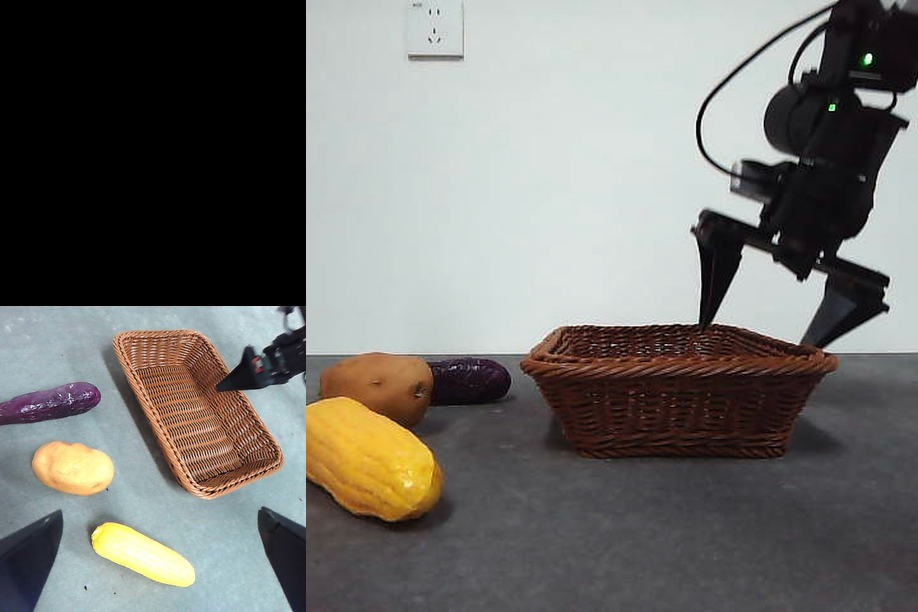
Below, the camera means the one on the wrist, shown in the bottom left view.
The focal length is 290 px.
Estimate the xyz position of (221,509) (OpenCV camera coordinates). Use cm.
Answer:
(10.6, 7.9, 44.7)

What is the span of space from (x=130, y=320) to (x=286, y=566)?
58.8 centimetres

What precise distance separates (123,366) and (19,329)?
188mm

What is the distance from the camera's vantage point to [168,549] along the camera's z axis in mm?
353

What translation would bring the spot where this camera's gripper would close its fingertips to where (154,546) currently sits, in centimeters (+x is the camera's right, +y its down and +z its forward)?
(-0.2, 7.6, 20.9)

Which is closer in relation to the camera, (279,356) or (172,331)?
(279,356)

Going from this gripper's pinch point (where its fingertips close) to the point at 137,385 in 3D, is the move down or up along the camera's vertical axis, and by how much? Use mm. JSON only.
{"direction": "up", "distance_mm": 134}

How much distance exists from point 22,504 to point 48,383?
0.20 m

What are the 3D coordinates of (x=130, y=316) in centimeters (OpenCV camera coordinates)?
(-4.5, -29.2, 59.8)

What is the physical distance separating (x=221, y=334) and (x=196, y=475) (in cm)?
41.3

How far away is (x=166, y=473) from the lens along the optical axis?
1.451 feet

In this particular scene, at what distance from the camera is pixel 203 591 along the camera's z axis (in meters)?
0.38

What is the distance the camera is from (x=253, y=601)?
393 mm

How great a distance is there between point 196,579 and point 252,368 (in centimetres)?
30.0

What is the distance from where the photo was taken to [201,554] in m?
0.40

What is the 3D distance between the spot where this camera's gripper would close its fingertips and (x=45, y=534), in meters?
0.05

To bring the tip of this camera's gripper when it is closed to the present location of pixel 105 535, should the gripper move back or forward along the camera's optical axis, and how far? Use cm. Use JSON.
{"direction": "forward", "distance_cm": 19.5}

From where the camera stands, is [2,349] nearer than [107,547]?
No

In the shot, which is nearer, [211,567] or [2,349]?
[211,567]

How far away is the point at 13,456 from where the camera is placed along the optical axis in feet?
1.23

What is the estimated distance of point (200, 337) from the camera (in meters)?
0.53

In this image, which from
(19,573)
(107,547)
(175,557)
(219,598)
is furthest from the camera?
(219,598)

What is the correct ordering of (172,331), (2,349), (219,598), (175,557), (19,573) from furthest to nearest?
(172,331), (2,349), (219,598), (175,557), (19,573)

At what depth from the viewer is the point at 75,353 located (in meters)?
0.49

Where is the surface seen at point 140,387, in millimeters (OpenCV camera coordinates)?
(-18, -104, 423)

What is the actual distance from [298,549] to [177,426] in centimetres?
39.4

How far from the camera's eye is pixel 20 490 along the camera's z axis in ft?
1.17
